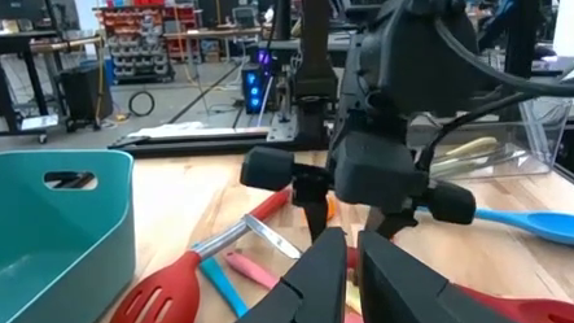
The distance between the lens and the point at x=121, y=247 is 15.1 inches.
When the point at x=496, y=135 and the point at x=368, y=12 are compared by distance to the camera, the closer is the point at x=368, y=12.
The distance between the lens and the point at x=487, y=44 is 30.4 inches.
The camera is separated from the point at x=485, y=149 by 24.6 inches.
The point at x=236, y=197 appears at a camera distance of 23.9 inches.
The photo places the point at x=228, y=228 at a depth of 19.3 inches.
